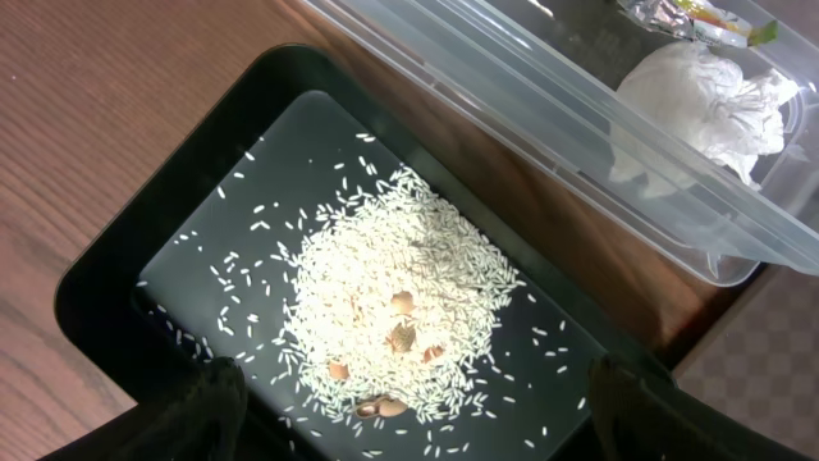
Q: The black tray @ (294, 87) is on the left or the right of the end effector?
A: Easy: left.
Q: What forward distance along the gripper's axis separates the fingertips from the black tray @ (294, 87)?
A: Around 17.3cm forward.
